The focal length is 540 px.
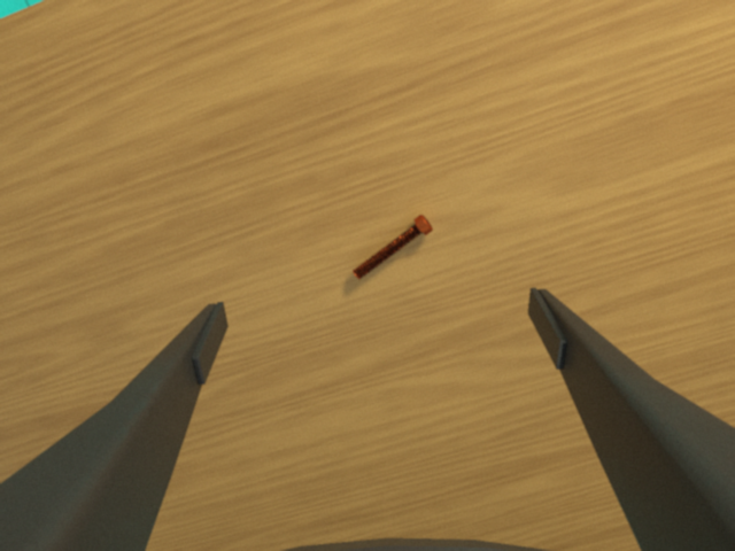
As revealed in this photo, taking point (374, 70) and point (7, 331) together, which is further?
point (7, 331)

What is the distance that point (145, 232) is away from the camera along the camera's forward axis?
0.799 feet

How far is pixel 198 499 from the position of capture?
1.056 feet

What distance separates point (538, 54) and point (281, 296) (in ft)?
0.508

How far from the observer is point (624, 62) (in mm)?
217

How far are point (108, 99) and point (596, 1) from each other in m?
0.196

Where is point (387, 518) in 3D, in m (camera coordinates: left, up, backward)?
(-0.013, -0.151, -0.334)

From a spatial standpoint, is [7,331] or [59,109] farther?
[7,331]

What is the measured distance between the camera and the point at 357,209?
24.2 centimetres

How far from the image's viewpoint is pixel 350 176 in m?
0.235

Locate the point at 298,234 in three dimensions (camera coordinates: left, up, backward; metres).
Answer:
(0.032, 0.019, -0.247)

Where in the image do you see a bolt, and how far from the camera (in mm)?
(394, 246), 244 mm

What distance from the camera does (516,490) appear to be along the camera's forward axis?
1.073ft

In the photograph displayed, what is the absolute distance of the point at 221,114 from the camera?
0.726ft

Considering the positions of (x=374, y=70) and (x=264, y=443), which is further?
(x=264, y=443)

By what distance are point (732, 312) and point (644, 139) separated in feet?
0.362

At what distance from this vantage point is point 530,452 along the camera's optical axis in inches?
12.33

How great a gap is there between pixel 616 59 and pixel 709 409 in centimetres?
20.6
